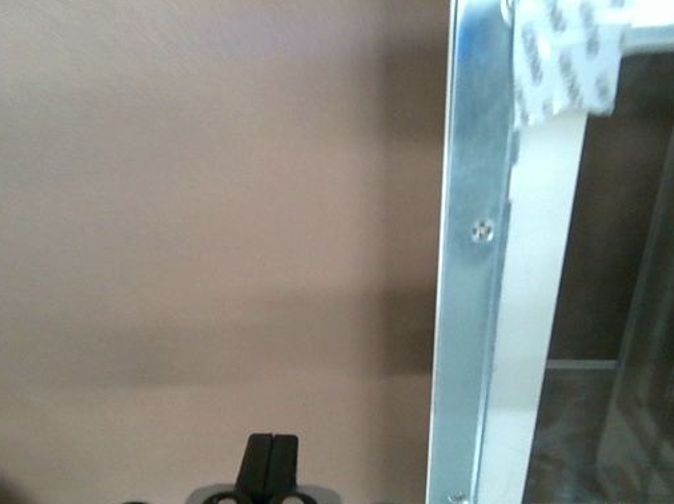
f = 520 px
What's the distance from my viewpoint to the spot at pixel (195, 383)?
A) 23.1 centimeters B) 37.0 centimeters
A
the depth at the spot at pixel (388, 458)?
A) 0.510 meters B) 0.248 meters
B
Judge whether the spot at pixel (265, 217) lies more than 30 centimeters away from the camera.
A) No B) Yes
A
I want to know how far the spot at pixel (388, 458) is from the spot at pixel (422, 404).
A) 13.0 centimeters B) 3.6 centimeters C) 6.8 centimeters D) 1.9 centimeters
B
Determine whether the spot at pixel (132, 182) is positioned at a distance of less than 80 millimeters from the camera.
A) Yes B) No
B
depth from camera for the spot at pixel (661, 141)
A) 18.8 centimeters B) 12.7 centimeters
A
